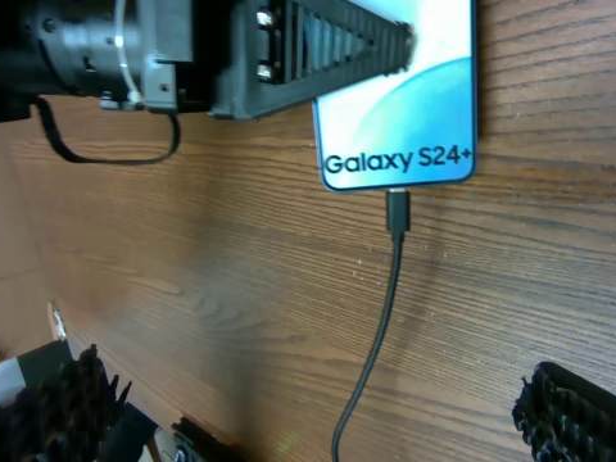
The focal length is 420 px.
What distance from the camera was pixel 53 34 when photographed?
0.18 metres

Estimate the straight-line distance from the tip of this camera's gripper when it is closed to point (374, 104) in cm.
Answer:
14.1

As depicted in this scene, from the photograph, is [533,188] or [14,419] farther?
[533,188]

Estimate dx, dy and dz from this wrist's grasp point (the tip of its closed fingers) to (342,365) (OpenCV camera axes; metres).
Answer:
(0.023, 0.073, 0.240)

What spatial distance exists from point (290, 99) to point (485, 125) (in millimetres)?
103

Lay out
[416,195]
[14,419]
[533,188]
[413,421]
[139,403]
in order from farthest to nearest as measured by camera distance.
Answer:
[139,403]
[413,421]
[416,195]
[533,188]
[14,419]

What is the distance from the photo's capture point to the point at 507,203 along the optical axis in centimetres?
21.4

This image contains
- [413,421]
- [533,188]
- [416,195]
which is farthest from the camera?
[413,421]

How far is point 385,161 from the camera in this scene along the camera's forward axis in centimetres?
20.1

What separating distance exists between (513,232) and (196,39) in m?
0.18

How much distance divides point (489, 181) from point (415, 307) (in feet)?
0.32

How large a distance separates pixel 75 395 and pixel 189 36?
5.10 inches

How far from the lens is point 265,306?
378mm

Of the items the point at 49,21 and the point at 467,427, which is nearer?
the point at 49,21

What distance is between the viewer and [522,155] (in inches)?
8.00

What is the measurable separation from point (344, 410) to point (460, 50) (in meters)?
0.28

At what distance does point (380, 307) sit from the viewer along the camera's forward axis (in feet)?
0.96

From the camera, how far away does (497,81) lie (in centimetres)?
20.1

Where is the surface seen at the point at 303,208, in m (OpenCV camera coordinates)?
(-0.003, -0.017, 0.313)

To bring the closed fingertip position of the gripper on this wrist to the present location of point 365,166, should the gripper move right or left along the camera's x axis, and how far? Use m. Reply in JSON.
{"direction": "right", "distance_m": 0.024}

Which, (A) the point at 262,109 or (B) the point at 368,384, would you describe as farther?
(B) the point at 368,384

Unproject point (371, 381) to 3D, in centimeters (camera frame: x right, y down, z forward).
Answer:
(4.9, 11.6, 31.8)

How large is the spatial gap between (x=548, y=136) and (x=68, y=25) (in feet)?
0.72

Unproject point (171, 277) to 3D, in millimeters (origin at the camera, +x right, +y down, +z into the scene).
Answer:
(-154, 53, 479)

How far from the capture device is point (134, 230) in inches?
19.93

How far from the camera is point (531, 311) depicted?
222 millimetres

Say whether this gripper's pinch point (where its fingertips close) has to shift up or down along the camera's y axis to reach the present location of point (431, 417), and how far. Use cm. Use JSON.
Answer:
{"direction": "down", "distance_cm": 9.7}
